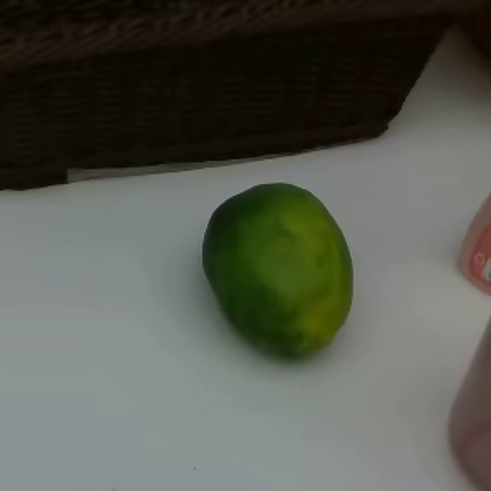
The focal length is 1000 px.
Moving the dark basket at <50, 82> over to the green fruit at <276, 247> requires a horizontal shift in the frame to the right.
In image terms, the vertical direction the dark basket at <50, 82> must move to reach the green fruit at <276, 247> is down.
